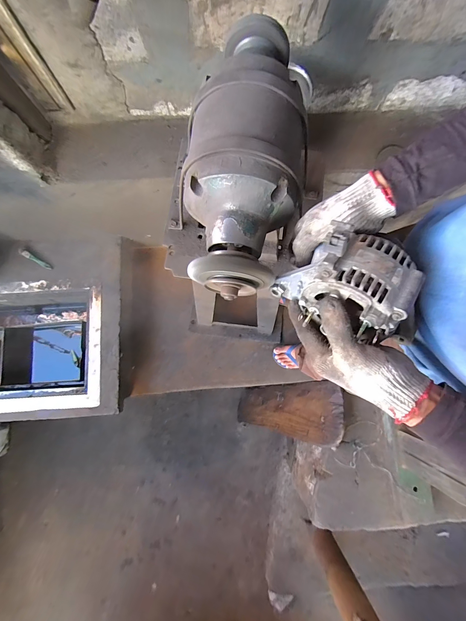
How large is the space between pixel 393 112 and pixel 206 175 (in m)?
0.892

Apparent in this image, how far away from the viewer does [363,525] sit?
3.745ft

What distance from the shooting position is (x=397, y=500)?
1.177m

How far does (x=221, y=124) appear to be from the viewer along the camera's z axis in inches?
13.12

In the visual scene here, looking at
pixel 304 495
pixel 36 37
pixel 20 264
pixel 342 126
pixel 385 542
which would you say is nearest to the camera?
pixel 36 37

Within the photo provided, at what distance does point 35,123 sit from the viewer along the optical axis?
798 mm

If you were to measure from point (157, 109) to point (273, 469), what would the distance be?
2126 millimetres

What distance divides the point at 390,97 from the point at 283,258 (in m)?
0.725

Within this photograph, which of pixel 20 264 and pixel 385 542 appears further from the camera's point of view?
pixel 385 542

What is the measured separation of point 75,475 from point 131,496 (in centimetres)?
40.2

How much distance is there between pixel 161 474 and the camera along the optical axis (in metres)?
1.958

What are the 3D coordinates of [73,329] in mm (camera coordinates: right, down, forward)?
(-774, 90, 1342)

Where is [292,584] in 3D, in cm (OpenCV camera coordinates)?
(36.8, 169.2, 170.8)

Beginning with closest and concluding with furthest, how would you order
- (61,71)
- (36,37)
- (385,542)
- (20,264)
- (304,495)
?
(36,37) < (61,71) < (20,264) < (304,495) < (385,542)

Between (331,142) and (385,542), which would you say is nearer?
(331,142)

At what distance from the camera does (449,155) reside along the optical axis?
27.4 cm

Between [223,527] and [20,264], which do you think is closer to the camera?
[20,264]

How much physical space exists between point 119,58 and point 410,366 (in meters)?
0.908

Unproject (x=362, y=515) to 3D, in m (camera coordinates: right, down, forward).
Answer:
(0.544, 0.858, 1.156)

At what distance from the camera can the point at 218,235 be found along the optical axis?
35.8cm

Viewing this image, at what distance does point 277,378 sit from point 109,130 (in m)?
1.117

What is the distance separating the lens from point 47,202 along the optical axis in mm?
946

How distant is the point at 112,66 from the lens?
0.696m
